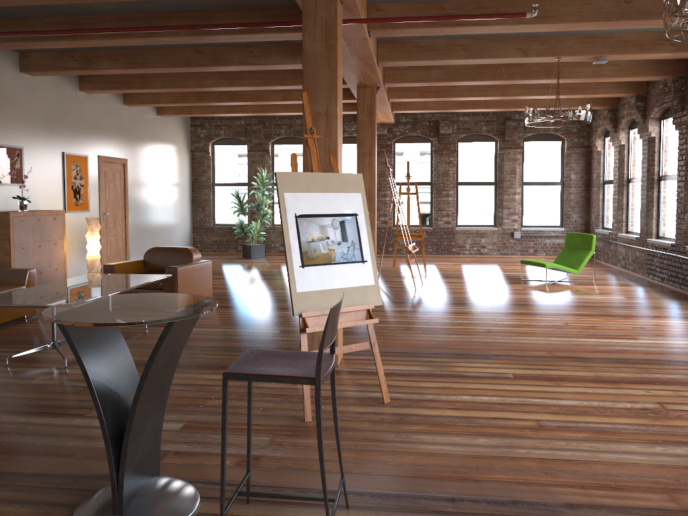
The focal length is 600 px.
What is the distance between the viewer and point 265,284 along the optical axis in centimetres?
951

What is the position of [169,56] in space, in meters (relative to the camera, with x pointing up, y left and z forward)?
(2.32, 2.33, 7.96)

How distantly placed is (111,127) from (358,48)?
5892 millimetres

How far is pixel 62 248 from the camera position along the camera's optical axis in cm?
856

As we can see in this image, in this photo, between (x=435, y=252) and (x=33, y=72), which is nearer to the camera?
(x=33, y=72)

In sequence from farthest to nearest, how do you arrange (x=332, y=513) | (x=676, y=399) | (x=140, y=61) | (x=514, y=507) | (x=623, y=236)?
1. (x=623, y=236)
2. (x=140, y=61)
3. (x=676, y=399)
4. (x=514, y=507)
5. (x=332, y=513)

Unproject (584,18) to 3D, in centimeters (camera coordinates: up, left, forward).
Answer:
(211, -239, 591)

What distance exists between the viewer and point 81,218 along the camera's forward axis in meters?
9.78

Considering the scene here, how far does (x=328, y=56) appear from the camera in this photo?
4.78 meters

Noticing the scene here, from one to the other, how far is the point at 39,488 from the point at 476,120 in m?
12.2

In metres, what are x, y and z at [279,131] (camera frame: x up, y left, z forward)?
(2.36, 1.53, 14.18)

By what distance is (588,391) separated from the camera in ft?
14.0

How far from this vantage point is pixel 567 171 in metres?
13.5

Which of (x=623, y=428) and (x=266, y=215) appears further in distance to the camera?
(x=266, y=215)

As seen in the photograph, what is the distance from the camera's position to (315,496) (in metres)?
2.48

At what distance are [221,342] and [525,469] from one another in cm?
342

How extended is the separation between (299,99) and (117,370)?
8.59 m

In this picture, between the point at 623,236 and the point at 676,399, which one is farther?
the point at 623,236

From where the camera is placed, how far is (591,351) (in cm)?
539

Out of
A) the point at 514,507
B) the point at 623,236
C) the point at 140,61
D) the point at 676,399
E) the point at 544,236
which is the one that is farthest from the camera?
the point at 544,236

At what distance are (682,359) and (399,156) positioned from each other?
31.4 feet

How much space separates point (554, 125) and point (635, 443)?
529 centimetres

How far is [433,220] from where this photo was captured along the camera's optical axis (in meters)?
14.0
